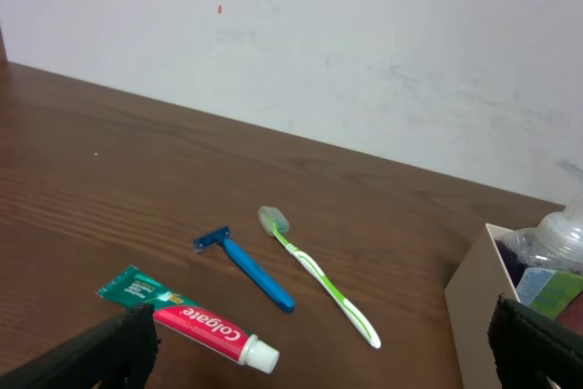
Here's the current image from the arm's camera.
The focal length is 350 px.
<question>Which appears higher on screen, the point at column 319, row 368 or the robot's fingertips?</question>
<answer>The robot's fingertips are higher in the picture.</answer>
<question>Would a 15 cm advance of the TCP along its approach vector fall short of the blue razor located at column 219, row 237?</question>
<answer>Yes</answer>
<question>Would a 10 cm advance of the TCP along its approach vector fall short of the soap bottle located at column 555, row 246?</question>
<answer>Yes</answer>
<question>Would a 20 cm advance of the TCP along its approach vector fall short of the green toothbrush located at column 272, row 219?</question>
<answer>Yes</answer>
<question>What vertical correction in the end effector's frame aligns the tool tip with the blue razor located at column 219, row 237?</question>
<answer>The up/down offset of the blue razor located at column 219, row 237 from the tool axis, in the tool frame, is 117 mm down.</answer>
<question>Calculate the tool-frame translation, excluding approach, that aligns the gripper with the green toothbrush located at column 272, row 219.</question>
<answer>You'd move 49 mm left and 120 mm down.</answer>
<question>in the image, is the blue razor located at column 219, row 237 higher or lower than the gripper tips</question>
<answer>The blue razor located at column 219, row 237 is higher in the image.</answer>
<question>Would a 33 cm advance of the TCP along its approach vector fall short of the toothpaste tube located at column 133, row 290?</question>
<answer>No</answer>
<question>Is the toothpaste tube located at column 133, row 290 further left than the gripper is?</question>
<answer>Yes</answer>
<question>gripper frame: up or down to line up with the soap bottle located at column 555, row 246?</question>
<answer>To aim directly at the soap bottle located at column 555, row 246, the end effector must shift, in its own frame, down.</answer>
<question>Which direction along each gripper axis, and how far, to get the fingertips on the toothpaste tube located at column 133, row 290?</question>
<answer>Go 144 mm left, 114 mm down and 141 mm forward.</answer>
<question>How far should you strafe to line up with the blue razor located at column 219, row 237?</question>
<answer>Maybe 96 mm left.</answer>
